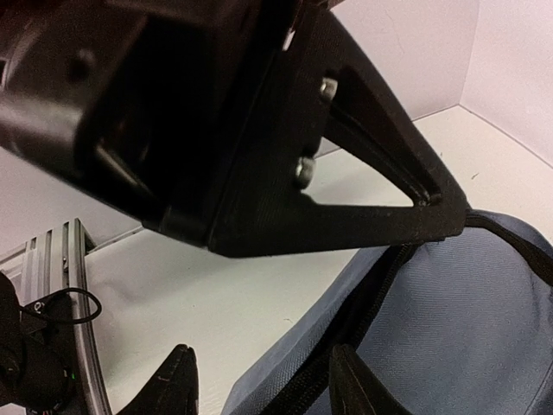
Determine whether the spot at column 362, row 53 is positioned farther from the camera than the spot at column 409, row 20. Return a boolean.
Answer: False
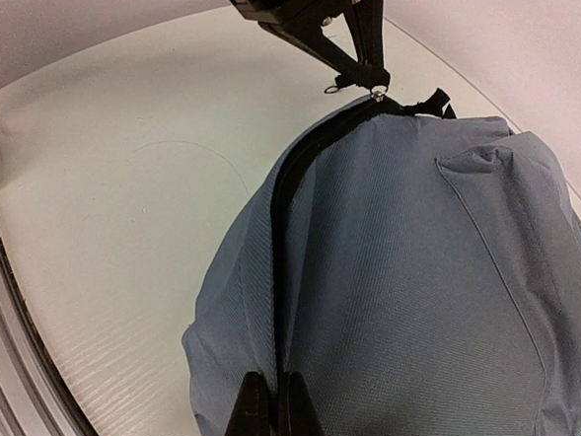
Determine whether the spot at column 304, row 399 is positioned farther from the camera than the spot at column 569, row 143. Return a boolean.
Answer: False
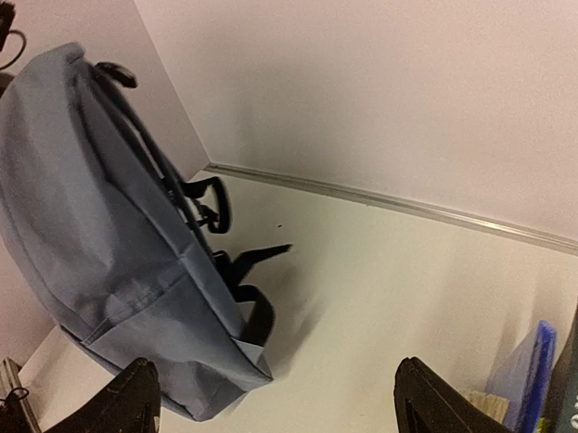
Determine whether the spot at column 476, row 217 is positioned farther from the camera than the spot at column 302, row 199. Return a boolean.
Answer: False
